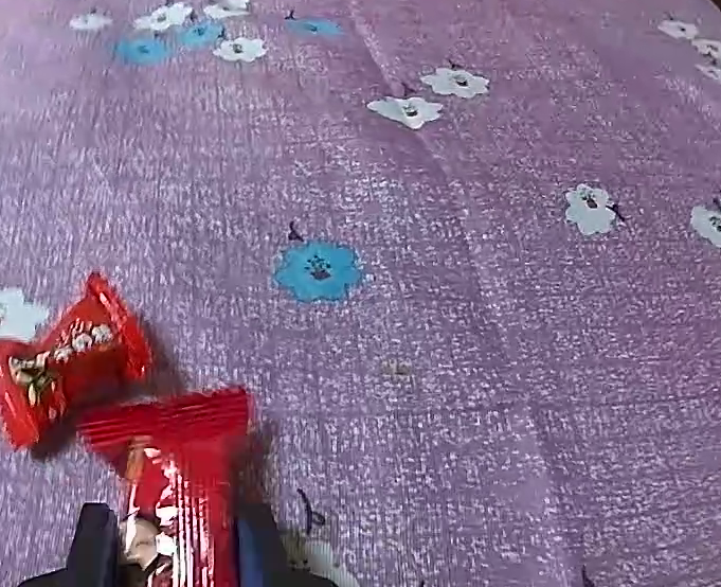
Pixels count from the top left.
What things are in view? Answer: Two shiny red wrapped packets, a purple flowered cloth and dark gripper fingers are in view.
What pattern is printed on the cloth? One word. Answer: Floral
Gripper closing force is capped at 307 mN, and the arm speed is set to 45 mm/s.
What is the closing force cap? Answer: 307 mN
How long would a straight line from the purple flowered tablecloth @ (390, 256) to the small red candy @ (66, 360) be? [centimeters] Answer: About 9.2 centimetres
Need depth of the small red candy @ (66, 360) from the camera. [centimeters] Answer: About 13.1 centimetres
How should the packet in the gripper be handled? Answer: Hold it gently around the middle so the wrapper doesn't tear and the contents aren't crushed.
